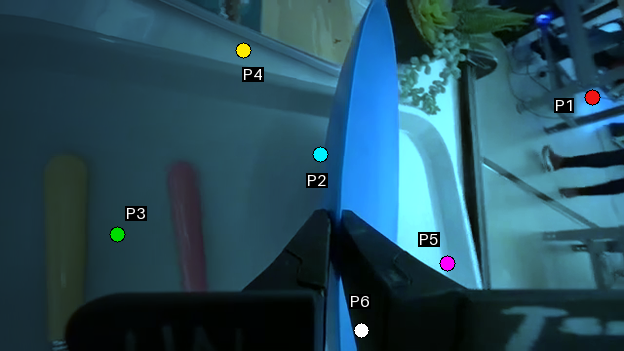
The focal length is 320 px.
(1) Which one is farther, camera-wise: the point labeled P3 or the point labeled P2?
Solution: the point labeled P2
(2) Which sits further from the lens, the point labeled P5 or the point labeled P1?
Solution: the point labeled P1
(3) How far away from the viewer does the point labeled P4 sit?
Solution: 26.8 centimetres
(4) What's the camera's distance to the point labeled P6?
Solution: 7.6 centimetres
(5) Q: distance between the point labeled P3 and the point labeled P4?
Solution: 17.2 centimetres
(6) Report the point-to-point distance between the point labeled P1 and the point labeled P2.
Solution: 432.1 centimetres
